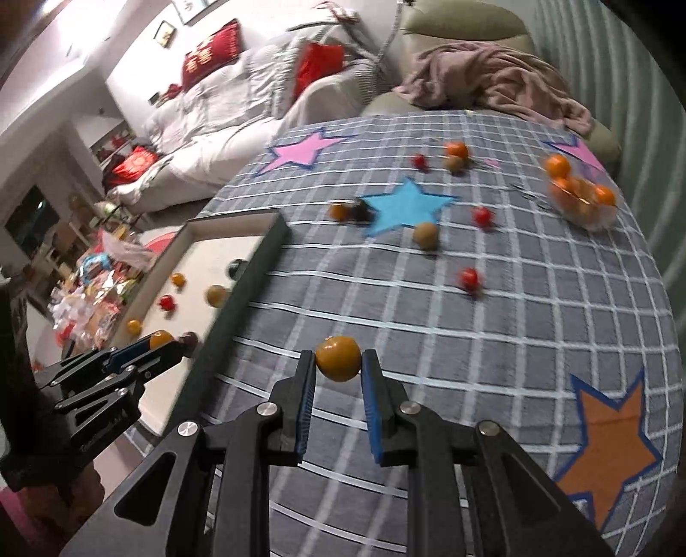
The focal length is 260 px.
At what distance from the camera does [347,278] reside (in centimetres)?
25.9

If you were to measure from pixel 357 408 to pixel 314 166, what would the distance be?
0.41 metres

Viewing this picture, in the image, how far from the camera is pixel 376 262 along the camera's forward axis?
0.855 feet

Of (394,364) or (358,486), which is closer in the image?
(358,486)

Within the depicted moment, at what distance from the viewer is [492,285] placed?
0.683 ft

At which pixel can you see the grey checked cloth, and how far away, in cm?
(535,321), 17.6 cm

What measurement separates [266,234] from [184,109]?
240.5 centimetres

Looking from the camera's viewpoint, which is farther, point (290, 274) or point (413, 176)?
point (413, 176)

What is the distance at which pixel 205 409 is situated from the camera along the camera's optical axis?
21.4 centimetres

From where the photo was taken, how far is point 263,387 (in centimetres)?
21.4

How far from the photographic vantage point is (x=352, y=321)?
230mm

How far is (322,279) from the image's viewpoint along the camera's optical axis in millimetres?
265

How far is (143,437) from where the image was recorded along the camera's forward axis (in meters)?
0.20

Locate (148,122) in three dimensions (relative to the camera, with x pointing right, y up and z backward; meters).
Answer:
(-2.005, 1.815, -1.813)

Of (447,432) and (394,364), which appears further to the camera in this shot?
(394,364)

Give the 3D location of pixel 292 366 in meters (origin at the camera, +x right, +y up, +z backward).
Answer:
(-0.038, -0.064, -0.219)

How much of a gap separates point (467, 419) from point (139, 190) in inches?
101.14

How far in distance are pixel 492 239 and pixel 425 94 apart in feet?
2.49
